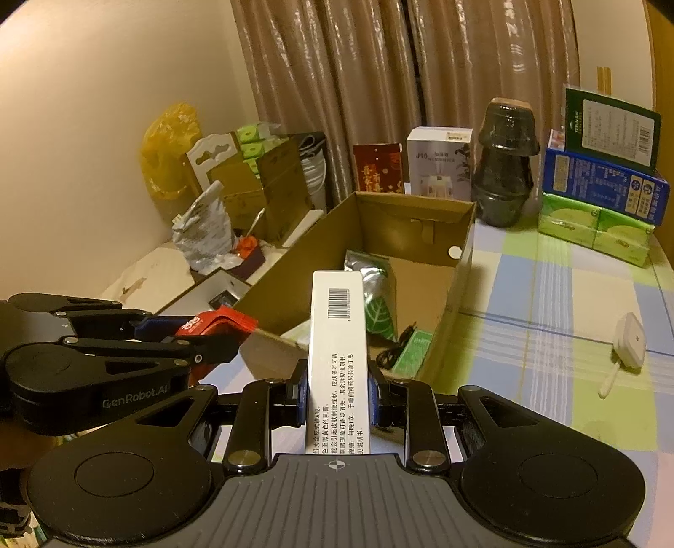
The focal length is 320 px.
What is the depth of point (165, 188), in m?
1.35
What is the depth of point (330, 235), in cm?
49.0
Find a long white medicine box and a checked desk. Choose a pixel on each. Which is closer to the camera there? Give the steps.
Long white medicine box: at (337, 349), depth ≈ 12.6 cm
Checked desk: at (547, 303), depth ≈ 42.1 cm
Compare the depths: 12.6 < 42.1
Answer: long white medicine box
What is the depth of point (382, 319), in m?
0.43
